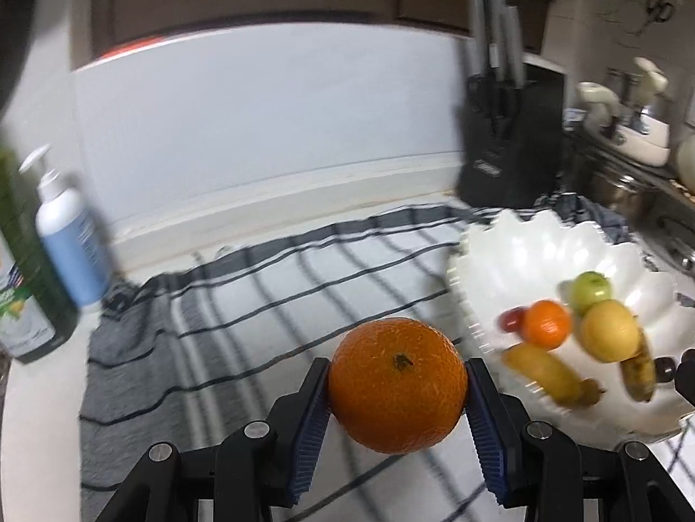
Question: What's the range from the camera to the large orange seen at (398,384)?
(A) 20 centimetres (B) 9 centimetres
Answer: (B)

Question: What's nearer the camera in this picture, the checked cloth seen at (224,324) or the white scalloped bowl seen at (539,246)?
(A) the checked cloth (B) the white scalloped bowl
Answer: (A)

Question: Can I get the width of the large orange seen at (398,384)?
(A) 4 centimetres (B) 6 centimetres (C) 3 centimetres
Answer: (A)

